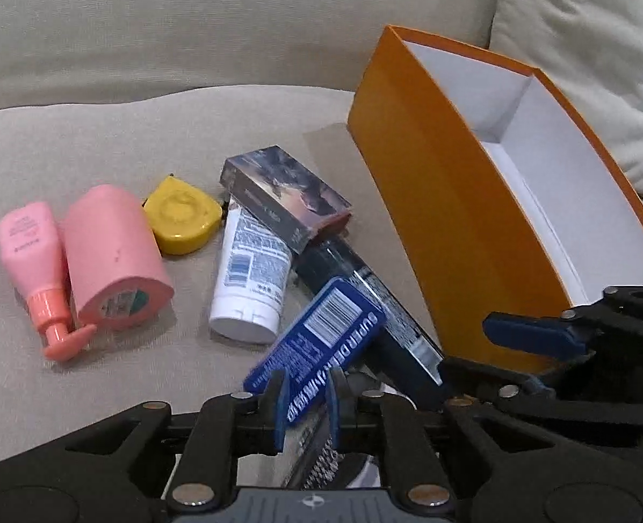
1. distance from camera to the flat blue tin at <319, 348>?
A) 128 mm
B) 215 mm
B
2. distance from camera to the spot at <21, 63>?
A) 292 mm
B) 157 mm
A
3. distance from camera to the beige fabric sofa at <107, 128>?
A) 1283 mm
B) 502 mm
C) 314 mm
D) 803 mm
C
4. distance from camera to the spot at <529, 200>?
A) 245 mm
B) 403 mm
B
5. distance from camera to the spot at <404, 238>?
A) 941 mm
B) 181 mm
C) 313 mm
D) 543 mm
C
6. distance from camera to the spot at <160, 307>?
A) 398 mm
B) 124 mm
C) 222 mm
C
